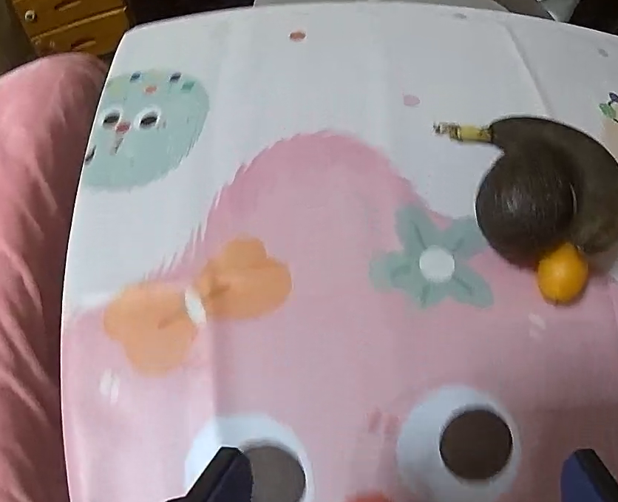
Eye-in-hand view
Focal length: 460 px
I'd like the distance from the camera to the dark avocado. Don't guess: give "null" if it isn't shown.
about 21.4 centimetres

What's the depth to the point at (454, 91)?
about 31.8 centimetres

Depth reading at the printed tablecloth at pixel (330, 352)? Don't guess: give "null" if it isn't shown.
about 23.5 centimetres

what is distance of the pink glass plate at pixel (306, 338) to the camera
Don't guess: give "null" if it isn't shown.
null

